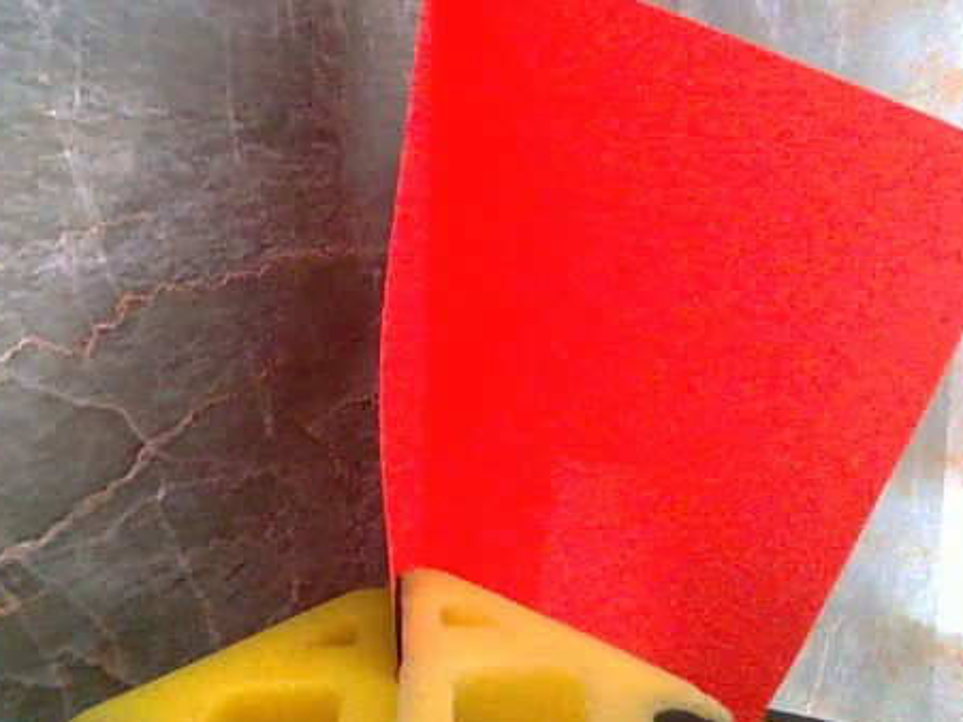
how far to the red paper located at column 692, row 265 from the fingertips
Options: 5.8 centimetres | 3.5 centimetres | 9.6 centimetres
5.8 centimetres
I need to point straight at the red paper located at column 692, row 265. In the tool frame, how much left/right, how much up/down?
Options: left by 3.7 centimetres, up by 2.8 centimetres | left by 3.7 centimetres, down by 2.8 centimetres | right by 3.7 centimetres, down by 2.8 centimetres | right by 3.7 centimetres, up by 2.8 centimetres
right by 3.7 centimetres, up by 2.8 centimetres
